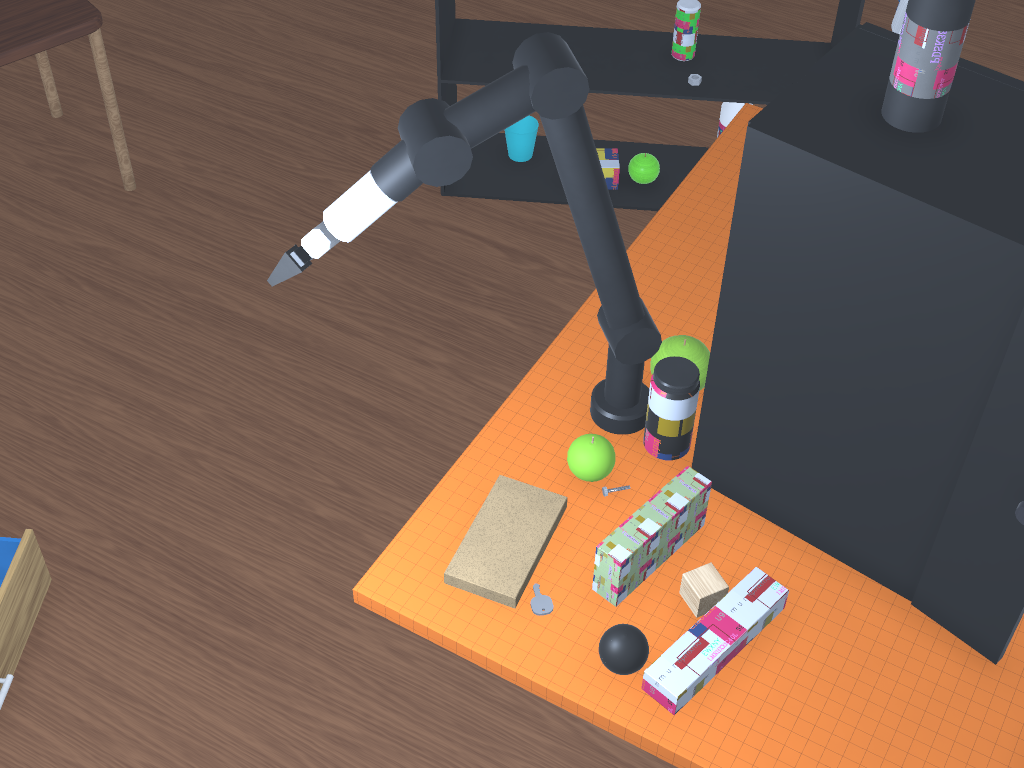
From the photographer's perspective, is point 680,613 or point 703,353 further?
point 703,353

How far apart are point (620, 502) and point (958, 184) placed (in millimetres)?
612

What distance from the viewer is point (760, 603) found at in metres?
1.589

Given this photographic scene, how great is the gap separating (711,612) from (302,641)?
1.044 meters

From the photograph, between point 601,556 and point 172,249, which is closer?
point 601,556

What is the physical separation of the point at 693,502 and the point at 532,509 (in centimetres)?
20.0

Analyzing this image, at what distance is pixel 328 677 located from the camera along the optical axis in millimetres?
2367

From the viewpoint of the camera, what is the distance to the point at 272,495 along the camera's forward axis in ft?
8.676

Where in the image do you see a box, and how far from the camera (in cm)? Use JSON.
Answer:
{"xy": [714, 640], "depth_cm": 155.4}

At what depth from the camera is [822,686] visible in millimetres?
1557

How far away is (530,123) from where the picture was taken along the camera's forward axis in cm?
336.2

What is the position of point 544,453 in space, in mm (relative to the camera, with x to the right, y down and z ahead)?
(42, 90, 1794)

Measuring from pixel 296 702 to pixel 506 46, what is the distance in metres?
1.585

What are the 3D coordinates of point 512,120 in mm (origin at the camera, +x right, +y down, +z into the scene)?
(1, -269, 1412)

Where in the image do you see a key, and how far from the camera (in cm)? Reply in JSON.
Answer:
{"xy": [541, 602], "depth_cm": 162.7}

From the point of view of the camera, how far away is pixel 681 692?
1.506 metres

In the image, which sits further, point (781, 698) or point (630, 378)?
point (630, 378)

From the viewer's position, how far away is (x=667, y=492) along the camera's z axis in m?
1.641

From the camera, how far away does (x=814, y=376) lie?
152.5 centimetres
